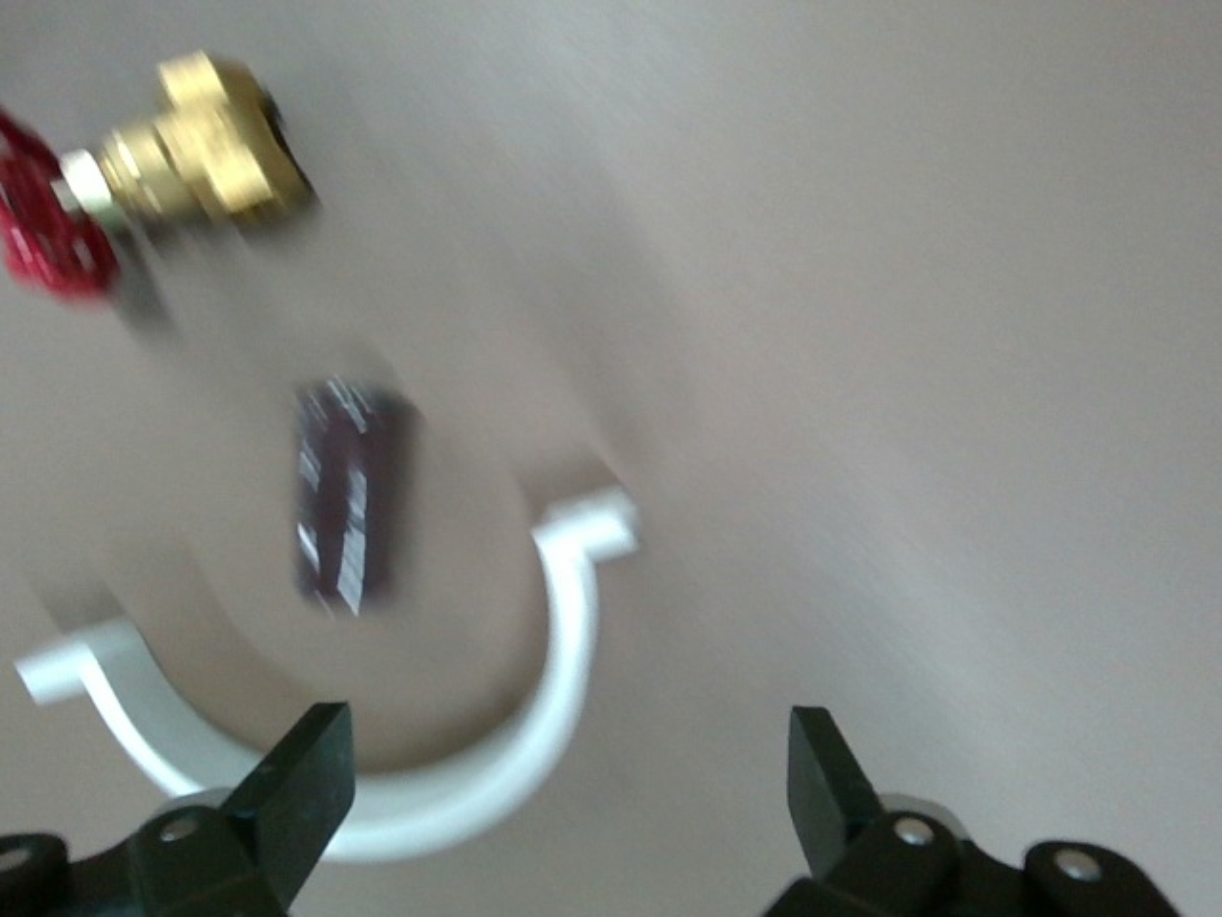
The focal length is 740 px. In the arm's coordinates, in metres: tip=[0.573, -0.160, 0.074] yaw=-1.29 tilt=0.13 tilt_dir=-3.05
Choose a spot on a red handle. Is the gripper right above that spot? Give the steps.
Red handle: at (54, 222)
Going straight down, the gripper lands at: (587, 629)
Gap right in the picture ≈ -0.136 m
Gap up in the picture ≈ 0.120 m
Picture right, in the arm's axes = (cos(yaw), sin(yaw)) = (cos(-1.29), sin(-1.29)) = (0.277, -0.961)
Picture up, in the arm's axes = (-sin(yaw), cos(yaw)) = (0.961, 0.277)
Move = gap right × picture right + gap up × picture up = -0.136 × (0.277, -0.961) + 0.120 × (0.961, 0.277) = (0.078, 0.164) m
Goal = tip + move = (0.573, -0.160) + (0.078, 0.164) = (0.651, 0.004) m
Length of the move = √(0.078² + 0.164²) = 0.182 m
Lined up (within 0.02 m)? 0.182 ≥ 0.02, so no
